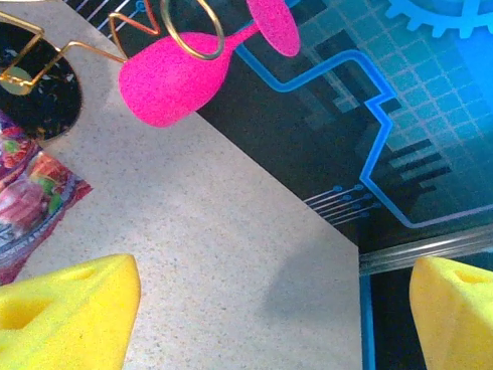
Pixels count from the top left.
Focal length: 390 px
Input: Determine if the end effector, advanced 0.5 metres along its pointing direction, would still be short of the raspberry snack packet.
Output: no
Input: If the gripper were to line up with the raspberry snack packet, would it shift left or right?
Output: left
